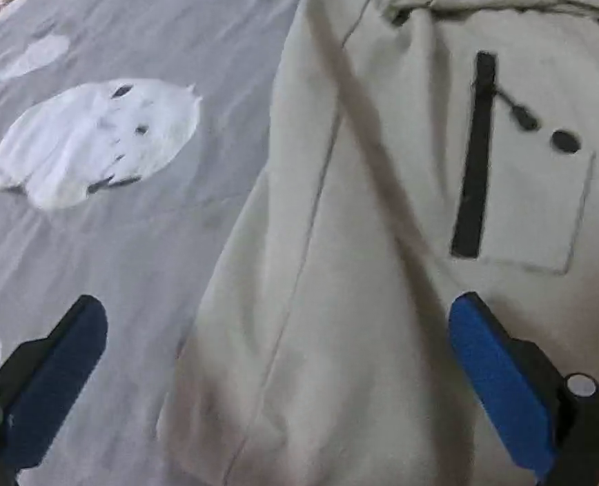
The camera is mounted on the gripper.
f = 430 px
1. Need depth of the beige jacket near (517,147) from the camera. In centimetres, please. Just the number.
16.3
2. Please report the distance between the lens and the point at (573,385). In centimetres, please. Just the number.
7.0
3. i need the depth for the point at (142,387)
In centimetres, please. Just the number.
12.5
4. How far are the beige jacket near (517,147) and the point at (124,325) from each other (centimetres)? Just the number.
17.1
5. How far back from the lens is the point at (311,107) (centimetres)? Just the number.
15.9
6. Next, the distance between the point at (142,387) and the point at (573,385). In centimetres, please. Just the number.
11.9
